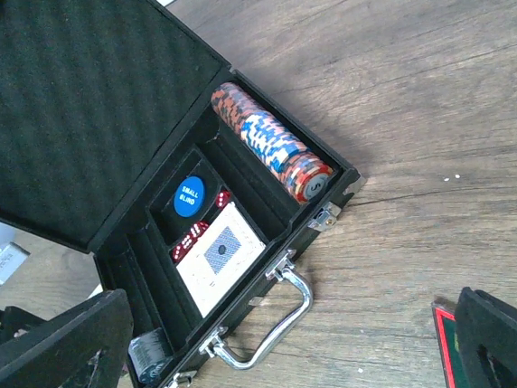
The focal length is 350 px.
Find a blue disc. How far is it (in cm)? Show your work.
Position in the image: (189, 198)
Endpoints: (180, 215), (199, 178)
Size in pixels = √((199 - 180)² + (215 - 178)²) = 42 px
Physical size ≈ 4.8 cm
Distance from the camera = focal length × physical size / size in pixels = 350 × 4.8 / 42 = 40.0 cm
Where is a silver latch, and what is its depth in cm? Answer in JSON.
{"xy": [325, 218], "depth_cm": 28.1}
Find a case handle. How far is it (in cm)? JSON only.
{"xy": [214, 346], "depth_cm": 30.1}
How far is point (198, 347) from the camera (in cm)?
30.0
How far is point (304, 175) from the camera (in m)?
0.29
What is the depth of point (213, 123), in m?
0.40
